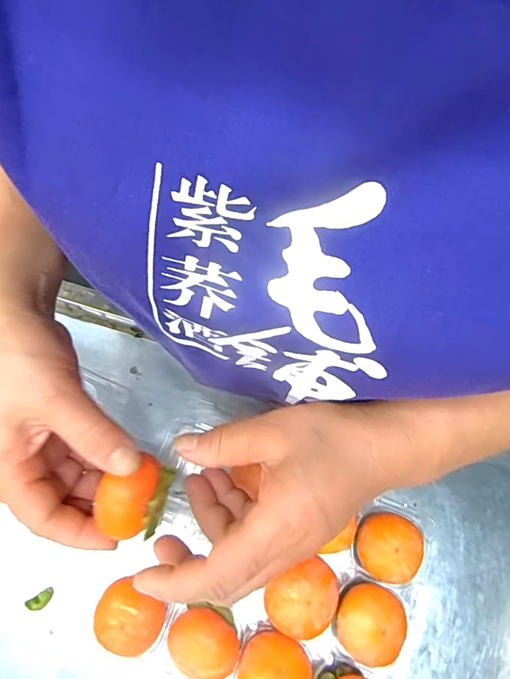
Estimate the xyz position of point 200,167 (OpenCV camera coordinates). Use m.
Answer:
(-0.017, -0.055, 0.143)

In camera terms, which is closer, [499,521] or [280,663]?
[280,663]

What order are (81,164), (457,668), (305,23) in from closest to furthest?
(305,23)
(81,164)
(457,668)

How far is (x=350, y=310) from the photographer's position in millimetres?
169

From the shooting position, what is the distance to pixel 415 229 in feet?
0.48

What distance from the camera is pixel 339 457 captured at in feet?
0.72

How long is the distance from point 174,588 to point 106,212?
0.562ft

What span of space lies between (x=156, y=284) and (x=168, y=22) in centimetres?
9.4

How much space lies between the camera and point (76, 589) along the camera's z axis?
0.34 meters

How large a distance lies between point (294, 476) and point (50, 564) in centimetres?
24.6

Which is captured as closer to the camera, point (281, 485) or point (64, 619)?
point (281, 485)

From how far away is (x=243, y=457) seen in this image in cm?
23.7

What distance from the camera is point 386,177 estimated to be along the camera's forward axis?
0.449 feet

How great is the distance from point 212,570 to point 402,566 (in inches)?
6.90

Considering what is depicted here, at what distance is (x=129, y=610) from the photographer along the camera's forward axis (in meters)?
0.29

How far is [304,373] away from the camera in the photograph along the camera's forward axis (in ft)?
0.74

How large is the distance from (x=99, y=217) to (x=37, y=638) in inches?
12.63

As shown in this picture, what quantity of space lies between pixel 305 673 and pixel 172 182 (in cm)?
31.6

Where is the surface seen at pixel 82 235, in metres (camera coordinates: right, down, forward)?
(-0.073, -0.044, 0.188)

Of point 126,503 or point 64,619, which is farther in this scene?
point 64,619

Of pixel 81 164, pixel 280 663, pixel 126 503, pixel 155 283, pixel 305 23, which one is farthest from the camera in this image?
pixel 280 663

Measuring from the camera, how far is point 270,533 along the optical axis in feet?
0.68

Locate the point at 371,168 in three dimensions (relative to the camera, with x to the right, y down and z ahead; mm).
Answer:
(35, -52, 134)
